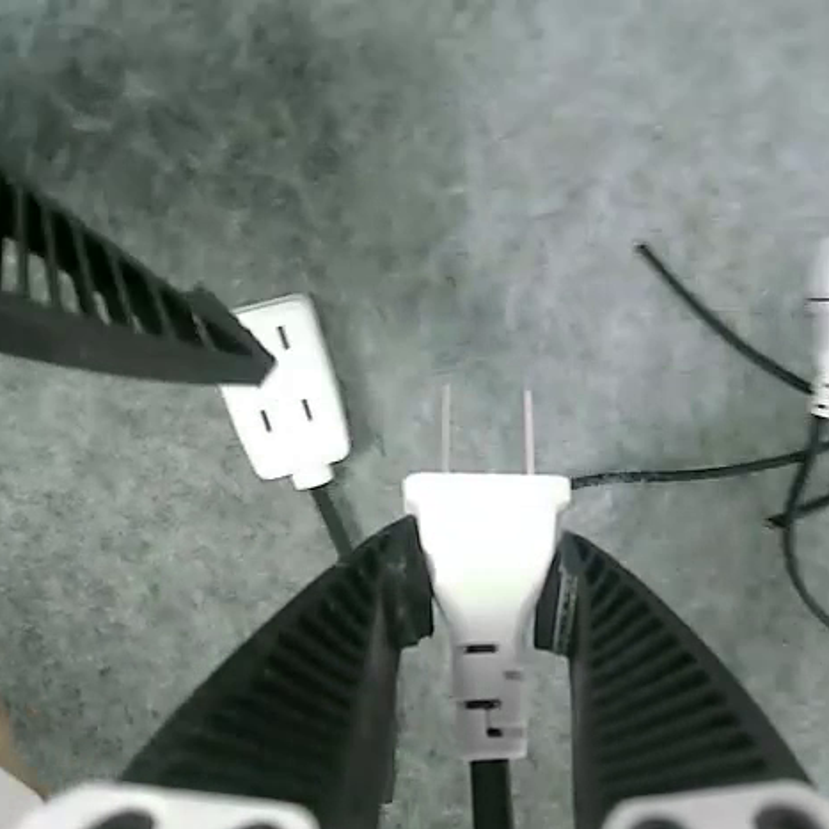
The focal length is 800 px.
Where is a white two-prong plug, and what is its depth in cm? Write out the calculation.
Pixel: (487, 506)
Edge pixels: (487, 473), (487, 760)
Span in the image = 760 - 473 = 287 px
Physical span ≈ 4.4 cm
Distance = focal length * physical span / span in the image = 800 * 4.4 / 287 = 12.3 cm
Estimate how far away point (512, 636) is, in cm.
12.4
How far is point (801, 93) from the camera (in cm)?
26.0
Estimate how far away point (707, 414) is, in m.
0.28
